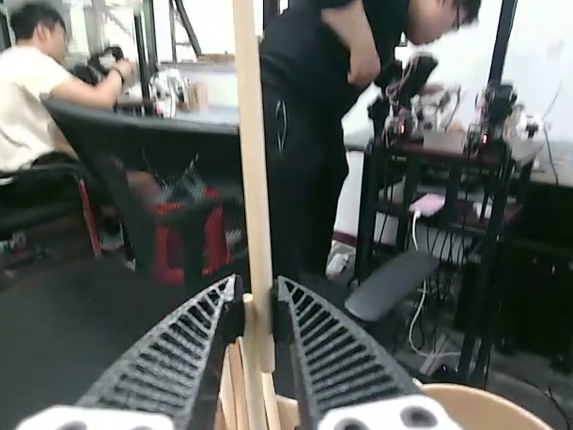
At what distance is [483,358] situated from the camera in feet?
4.25

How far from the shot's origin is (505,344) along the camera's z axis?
5.016ft

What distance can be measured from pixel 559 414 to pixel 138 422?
152.2cm

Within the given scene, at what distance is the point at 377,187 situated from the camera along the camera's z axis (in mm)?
1265

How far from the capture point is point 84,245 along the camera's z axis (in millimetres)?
2170

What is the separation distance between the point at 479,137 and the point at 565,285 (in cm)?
68.9

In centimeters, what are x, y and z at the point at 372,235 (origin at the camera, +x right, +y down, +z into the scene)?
(27.2, 6.4, 135.3)

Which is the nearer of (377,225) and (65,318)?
(65,318)

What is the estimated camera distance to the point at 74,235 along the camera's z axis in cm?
214.4

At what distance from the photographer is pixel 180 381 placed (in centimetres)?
8.7

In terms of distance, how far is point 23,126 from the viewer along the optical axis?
156.5 centimetres

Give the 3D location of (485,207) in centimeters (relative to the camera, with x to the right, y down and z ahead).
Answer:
(50.2, -2.0, 108.5)

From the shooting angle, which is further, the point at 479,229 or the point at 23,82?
the point at 23,82

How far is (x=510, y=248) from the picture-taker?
1.33 meters

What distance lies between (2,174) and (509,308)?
1.89 metres

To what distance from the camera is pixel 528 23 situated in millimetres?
1328

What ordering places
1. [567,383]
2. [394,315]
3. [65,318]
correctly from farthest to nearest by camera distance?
[567,383] → [394,315] → [65,318]

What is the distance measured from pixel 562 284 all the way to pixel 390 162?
0.72 m

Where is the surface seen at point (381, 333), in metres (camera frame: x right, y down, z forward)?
(0.150, 0.187, 0.673)

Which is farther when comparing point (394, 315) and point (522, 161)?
point (522, 161)

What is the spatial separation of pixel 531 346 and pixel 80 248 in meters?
2.04

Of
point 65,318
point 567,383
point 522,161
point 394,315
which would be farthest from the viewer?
point 567,383

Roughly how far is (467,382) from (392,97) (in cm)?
86.0
